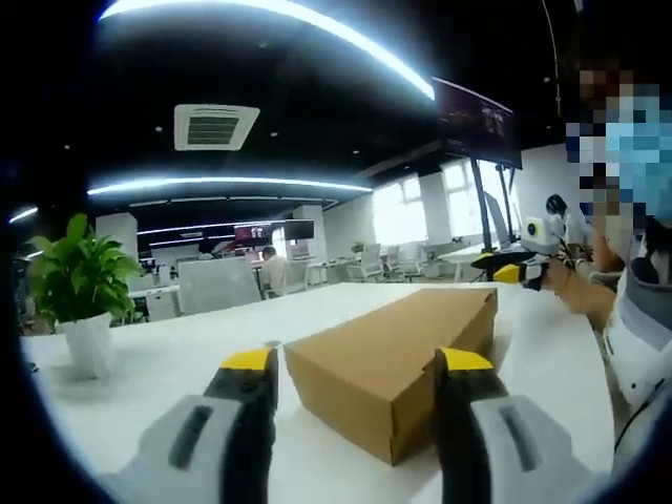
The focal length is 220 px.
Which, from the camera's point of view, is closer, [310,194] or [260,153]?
[260,153]

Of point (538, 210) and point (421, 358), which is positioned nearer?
point (421, 358)

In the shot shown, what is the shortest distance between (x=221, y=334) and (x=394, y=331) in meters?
0.530

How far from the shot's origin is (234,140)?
2.169 m

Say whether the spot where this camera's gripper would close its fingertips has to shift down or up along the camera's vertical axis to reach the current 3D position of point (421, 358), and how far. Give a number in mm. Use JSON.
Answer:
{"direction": "down", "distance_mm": 36}

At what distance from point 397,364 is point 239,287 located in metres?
1.131

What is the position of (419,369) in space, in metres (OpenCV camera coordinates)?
(0.052, 0.088, 0.148)

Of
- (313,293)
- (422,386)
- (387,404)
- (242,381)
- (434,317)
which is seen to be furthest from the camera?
(313,293)

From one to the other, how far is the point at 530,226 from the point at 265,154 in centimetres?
355.8

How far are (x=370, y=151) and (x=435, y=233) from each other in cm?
225.9

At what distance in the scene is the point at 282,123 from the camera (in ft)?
7.794

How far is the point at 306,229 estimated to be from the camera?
3732 millimetres

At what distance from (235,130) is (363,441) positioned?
9.109 ft

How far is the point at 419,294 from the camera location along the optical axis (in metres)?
0.384

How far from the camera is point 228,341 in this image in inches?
18.40

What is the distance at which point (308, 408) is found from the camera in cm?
22.1

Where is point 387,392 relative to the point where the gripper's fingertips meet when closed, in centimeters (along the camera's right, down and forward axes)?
(2.7, 4.2, 0.3)

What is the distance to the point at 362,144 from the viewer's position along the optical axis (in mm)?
3427

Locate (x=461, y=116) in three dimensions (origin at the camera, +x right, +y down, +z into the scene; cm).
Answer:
(45.7, -57.7, 70.1)

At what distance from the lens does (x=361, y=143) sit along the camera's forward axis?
3365 mm

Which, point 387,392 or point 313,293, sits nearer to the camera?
point 387,392

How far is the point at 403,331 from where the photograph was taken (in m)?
0.229

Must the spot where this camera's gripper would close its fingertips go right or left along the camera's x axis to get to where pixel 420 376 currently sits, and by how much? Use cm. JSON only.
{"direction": "right", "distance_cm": 5.3}

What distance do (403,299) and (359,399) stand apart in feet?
0.787

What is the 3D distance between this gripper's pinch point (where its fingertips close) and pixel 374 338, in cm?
11.0

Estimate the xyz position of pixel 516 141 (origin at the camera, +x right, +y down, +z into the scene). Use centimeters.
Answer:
(86.7, -60.0, 80.5)

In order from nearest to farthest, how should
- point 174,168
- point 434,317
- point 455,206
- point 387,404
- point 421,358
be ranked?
point 387,404 < point 421,358 < point 434,317 < point 174,168 < point 455,206
